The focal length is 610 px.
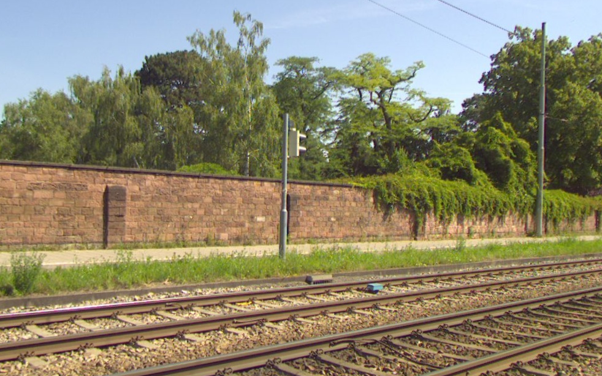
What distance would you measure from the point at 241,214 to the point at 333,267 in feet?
21.0

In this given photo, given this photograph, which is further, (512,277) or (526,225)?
(526,225)

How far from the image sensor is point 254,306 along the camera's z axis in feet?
30.6

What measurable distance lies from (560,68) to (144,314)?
50.3 meters

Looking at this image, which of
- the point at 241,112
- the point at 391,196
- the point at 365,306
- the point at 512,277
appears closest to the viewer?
the point at 365,306

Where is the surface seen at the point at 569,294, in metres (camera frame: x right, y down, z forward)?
(4.71, 1.86, 11.59)

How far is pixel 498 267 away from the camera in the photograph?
53.6 ft

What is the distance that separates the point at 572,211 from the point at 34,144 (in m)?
48.7

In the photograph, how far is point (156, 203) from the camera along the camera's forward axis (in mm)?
16528

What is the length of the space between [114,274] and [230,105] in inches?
1187

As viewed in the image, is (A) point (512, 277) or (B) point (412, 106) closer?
(A) point (512, 277)

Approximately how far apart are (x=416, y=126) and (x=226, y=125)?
50.9 ft

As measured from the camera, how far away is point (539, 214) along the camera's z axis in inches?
1452

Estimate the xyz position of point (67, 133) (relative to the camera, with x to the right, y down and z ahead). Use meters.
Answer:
(-24.60, -5.57, 61.60)

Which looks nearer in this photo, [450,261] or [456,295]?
[456,295]

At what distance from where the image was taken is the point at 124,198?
15604mm

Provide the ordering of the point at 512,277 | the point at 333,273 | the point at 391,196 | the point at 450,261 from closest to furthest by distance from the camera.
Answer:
the point at 333,273 → the point at 512,277 → the point at 450,261 → the point at 391,196

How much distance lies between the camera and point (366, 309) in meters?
9.52

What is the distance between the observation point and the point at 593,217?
149 ft

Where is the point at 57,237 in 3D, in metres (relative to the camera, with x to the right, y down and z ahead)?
(-5.98, 1.16, 14.26)

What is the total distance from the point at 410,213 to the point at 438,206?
162 centimetres

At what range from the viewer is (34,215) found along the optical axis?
1383 centimetres

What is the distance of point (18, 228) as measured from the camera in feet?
44.4
